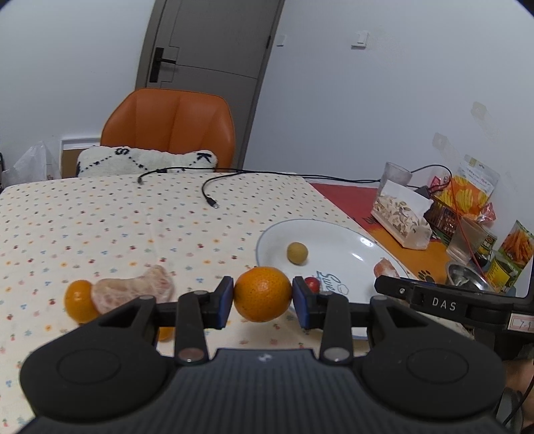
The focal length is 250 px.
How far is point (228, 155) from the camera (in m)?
0.774
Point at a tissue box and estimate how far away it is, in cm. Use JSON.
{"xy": [410, 229], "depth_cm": 42.8}
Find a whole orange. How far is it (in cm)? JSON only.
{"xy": [262, 291], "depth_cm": 14.1}
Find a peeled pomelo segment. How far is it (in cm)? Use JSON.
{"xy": [110, 294], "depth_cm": 16.9}
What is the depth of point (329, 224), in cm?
36.0
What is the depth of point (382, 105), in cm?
87.0
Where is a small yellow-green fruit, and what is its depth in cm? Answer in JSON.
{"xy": [297, 252], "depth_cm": 30.3}
